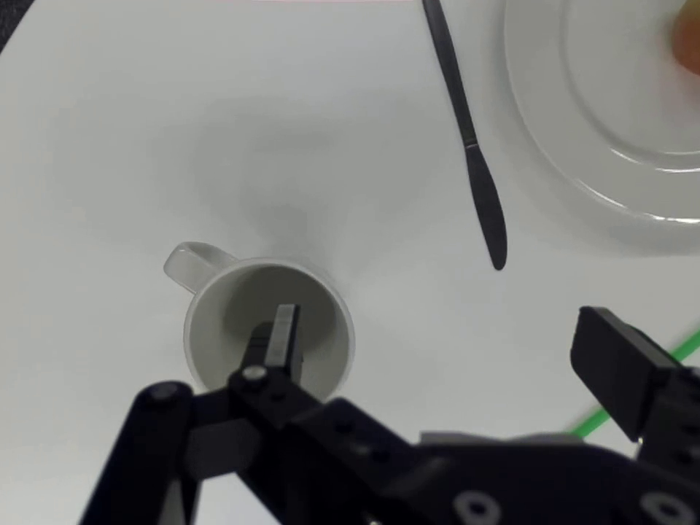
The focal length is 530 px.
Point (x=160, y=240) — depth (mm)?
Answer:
367
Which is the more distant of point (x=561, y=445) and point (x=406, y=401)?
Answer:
point (x=406, y=401)
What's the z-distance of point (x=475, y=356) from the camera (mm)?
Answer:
380
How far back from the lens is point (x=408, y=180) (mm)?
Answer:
362
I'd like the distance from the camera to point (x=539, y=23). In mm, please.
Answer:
339
